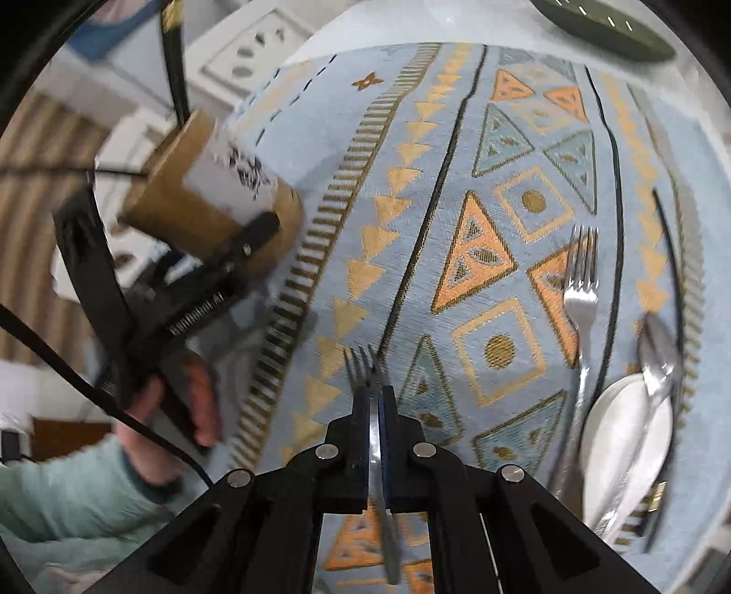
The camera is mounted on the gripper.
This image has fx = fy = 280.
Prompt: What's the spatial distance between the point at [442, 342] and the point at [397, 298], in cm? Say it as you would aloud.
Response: Four centimetres.

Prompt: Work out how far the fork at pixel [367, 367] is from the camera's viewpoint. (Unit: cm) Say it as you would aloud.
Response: Sixteen centimetres.

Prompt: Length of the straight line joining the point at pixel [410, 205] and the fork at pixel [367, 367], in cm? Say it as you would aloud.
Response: Eleven centimetres.

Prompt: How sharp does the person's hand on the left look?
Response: Somewhat blurry

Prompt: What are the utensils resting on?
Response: A patterned blue cloth

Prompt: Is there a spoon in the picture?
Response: Yes, there is a spoon on the right side.

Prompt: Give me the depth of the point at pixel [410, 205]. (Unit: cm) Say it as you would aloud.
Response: Seventeen centimetres.

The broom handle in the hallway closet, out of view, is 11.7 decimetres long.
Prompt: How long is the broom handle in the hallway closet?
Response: 11.7 decimetres

